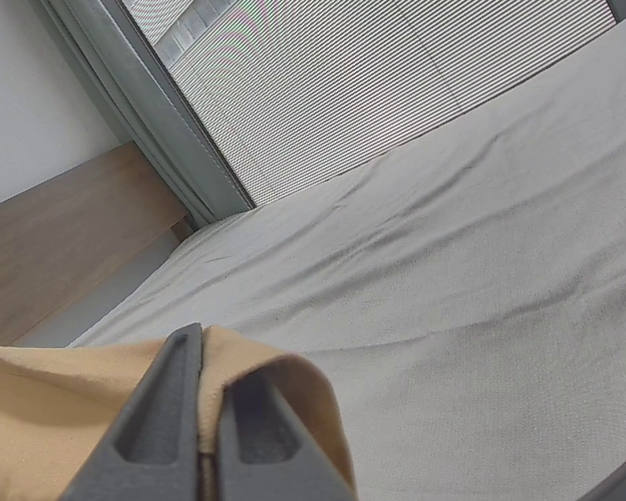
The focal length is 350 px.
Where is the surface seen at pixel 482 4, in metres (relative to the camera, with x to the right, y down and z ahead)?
(0.507, -0.606, 0.779)

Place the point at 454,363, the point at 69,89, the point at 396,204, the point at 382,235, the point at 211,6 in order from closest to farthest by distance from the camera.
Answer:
the point at 454,363
the point at 382,235
the point at 396,204
the point at 211,6
the point at 69,89

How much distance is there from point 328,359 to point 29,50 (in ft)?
5.178

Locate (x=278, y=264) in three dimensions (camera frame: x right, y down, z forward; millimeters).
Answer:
(-65, 28, 687)

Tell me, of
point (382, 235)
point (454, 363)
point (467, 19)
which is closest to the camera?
point (454, 363)

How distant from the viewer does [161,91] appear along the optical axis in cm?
108.6

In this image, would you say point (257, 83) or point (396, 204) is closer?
point (396, 204)

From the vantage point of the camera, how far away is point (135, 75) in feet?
3.367

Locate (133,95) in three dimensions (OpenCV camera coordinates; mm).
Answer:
(-650, -557, 1063)

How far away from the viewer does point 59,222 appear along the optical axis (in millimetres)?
932

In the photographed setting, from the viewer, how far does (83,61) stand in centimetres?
104.0

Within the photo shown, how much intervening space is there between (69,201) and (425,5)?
4.204ft

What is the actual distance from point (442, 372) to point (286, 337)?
0.216 meters

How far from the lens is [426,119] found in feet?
3.268

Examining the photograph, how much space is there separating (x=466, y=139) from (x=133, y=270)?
42.43 inches

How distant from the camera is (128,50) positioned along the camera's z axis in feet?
3.271

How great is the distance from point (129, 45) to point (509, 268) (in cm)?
132.2

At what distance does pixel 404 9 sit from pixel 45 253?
131.0 centimetres

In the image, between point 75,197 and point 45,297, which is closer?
point 45,297

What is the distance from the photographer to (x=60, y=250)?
91.9 centimetres

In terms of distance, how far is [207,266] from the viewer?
901mm

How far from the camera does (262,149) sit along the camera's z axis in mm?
1217
